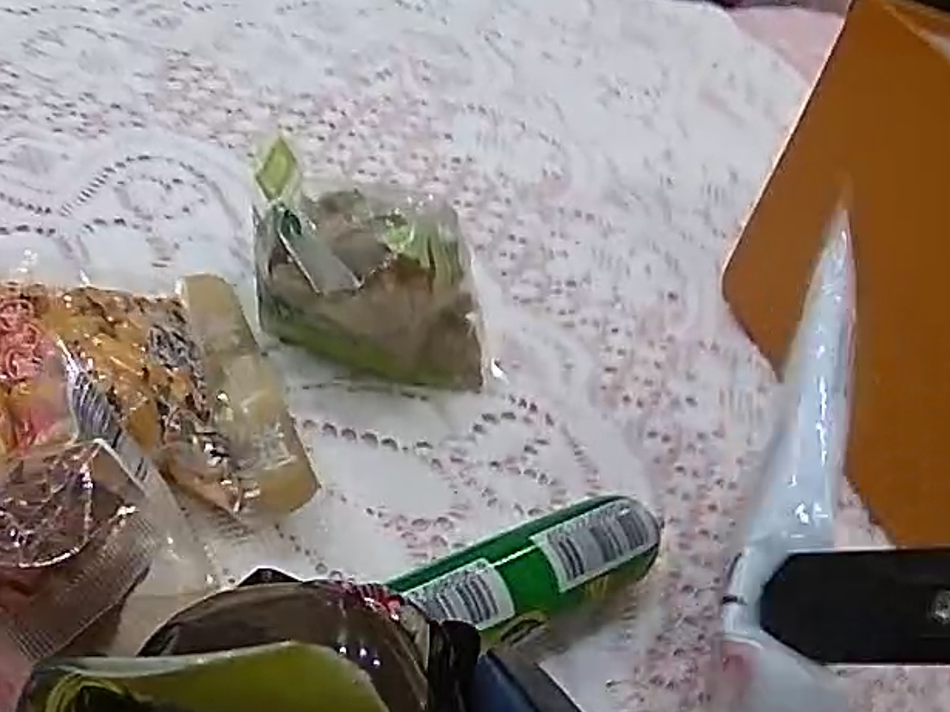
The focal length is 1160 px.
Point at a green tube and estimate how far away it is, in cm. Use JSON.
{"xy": [536, 567], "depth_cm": 23.2}
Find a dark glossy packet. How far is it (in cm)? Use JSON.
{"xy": [303, 697], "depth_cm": 12.0}
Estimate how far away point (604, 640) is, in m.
0.252
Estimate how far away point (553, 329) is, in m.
0.339
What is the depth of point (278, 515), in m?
0.256
